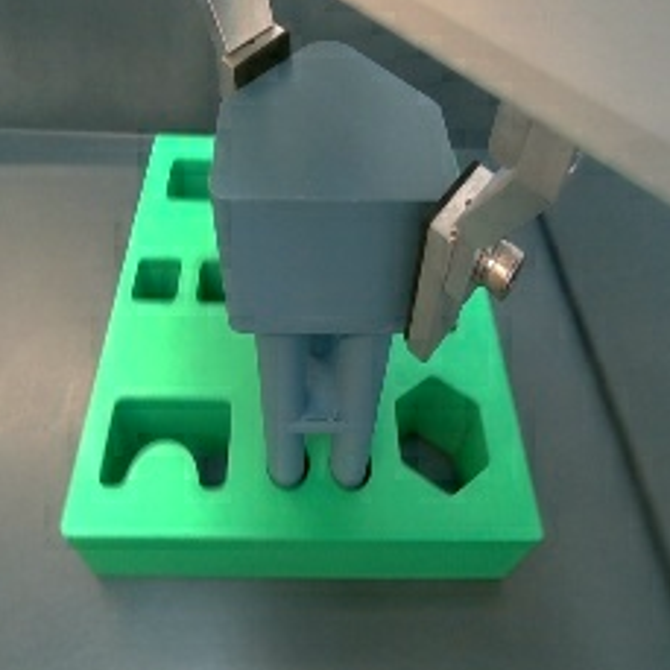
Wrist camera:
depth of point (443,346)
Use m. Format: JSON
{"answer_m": 0.274}

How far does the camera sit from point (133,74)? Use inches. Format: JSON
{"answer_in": 15.5}

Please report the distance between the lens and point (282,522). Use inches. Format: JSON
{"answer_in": 8.5}

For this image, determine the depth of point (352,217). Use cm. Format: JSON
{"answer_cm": 12.5}

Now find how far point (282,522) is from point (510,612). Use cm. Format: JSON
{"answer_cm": 13.9}

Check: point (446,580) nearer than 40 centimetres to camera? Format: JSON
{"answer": true}

